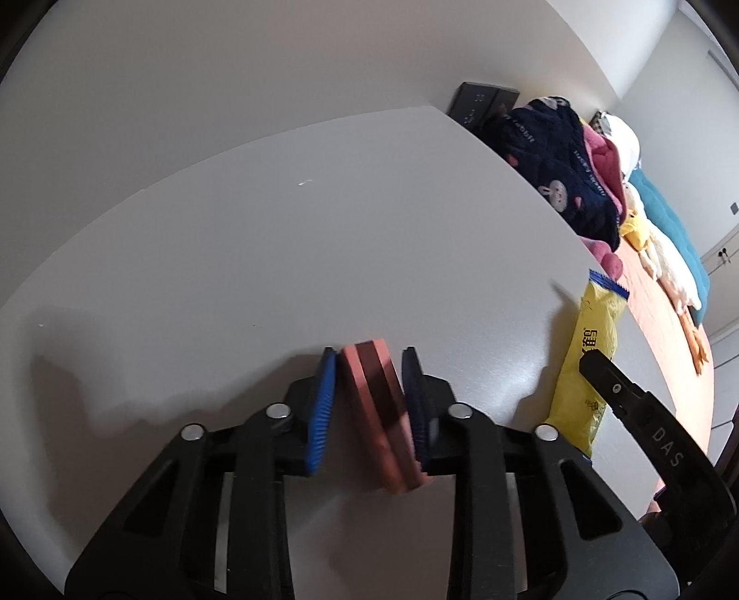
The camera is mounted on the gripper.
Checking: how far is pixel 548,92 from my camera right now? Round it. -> 41 centimeters
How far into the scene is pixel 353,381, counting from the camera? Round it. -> 11 centimeters
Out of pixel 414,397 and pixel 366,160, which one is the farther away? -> Pixel 366,160
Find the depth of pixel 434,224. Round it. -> 18 centimeters
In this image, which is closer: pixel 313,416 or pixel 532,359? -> Pixel 313,416
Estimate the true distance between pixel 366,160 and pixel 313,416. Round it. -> 19 centimeters
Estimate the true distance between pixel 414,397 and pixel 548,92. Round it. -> 69 centimeters
